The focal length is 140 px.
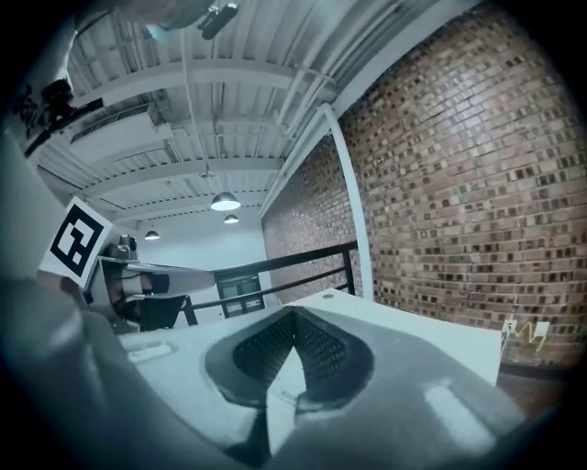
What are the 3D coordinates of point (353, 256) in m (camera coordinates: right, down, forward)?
(0.639, 0.229, 1.439)

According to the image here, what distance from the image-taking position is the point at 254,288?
5.930 metres

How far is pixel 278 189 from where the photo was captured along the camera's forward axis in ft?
11.060

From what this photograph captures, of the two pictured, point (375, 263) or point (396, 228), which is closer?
point (396, 228)

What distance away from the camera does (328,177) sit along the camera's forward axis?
1.637m

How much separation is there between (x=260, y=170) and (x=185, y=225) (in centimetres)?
412.6

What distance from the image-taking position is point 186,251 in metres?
4.528

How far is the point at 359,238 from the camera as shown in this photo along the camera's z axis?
1143mm

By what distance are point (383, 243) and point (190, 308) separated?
5.213ft

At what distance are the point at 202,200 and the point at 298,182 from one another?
3.146m

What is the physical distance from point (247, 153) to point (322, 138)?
1614 mm

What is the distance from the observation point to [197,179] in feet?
9.361

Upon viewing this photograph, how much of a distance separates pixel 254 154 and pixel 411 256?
298.5 centimetres

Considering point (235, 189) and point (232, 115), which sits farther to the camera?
point (235, 189)

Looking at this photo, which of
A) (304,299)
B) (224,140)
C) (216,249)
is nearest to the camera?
(304,299)

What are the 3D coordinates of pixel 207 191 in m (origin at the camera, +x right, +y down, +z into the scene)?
(-2.559, -1.297, 3.590)

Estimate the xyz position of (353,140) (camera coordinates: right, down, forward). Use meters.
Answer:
(0.589, -0.952, 1.178)

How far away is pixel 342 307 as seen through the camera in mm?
547

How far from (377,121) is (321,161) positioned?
2.918 ft

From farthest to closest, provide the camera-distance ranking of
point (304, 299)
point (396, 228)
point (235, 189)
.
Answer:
point (235, 189) > point (396, 228) > point (304, 299)

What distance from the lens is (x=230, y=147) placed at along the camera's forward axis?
7.067 ft

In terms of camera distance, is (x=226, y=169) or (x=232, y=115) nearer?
(x=232, y=115)

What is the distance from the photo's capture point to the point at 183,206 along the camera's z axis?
3435mm
